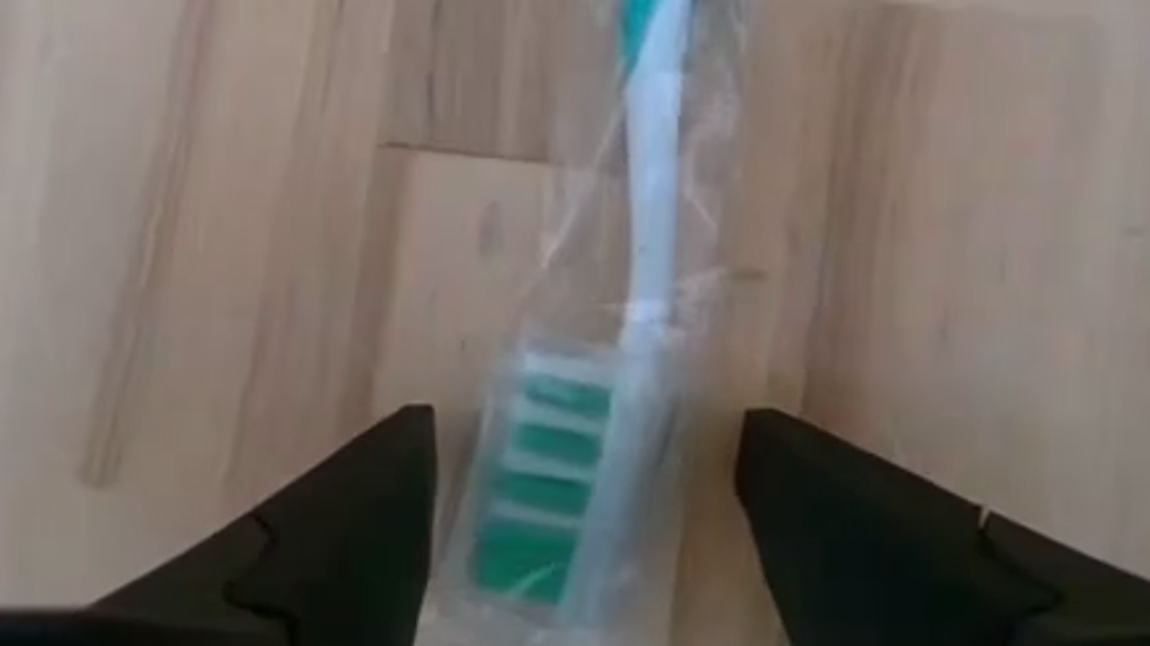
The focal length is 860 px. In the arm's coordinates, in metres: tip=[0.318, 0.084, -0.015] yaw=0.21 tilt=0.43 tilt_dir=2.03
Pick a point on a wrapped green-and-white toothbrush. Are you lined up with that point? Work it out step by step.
Wrapped green-and-white toothbrush: at (644, 164)
Going straight down, the gripper lands at: (597, 452)
Error right in the picture ≈ 0.007 m
Error up in the picture ≈ 0.035 m
Picture right, in the arm's axes = (cos(yaw), sin(yaw)) = (cos(0.21), sin(0.21)) = (0.978, 0.208)
Picture up, in the arm's axes = (-sin(yaw), cos(yaw)) = (-0.208, 0.978)
Move = error right × picture right + error up × picture up = 0.007 × (0.978, 0.208) + 0.035 × (-0.208, 0.978) = (0.000, 0.036) m
New position = tip + move = (0.318, 0.084) + (0.000, 0.036) = (0.318, 0.120) m
Distance to move = √(0.000² + 0.036²) = 0.036 m
Lined up (within 0.02 m)? 0.036 ≥ 0.02, so no
